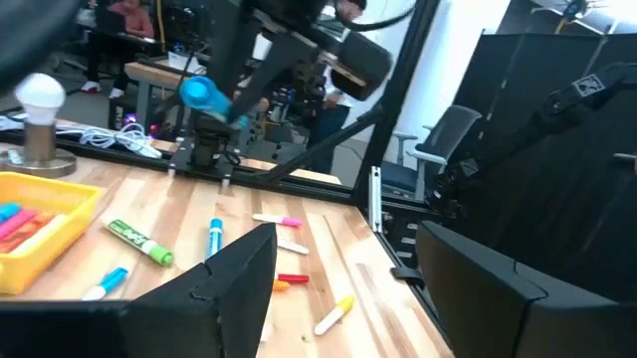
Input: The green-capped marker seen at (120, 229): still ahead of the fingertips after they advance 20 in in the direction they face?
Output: No
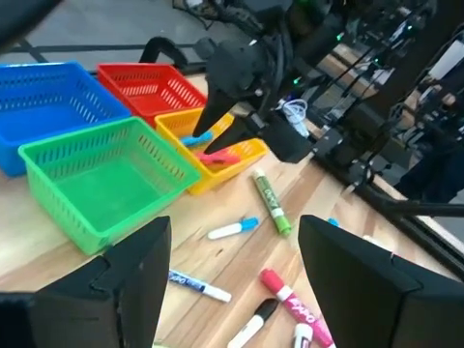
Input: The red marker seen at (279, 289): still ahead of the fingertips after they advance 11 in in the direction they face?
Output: No
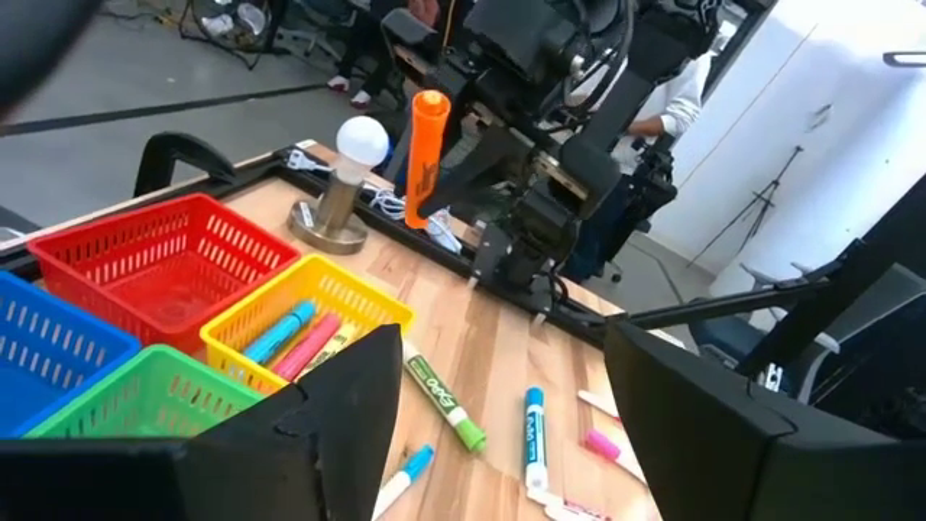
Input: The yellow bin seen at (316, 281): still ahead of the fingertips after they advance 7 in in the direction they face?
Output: Yes
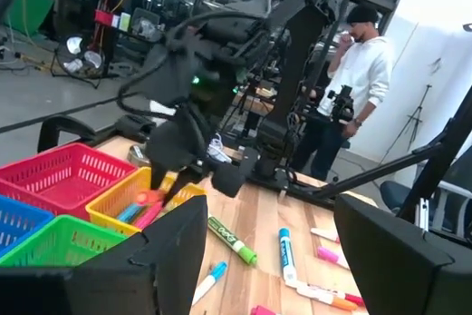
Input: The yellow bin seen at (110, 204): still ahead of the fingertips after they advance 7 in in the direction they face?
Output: Yes
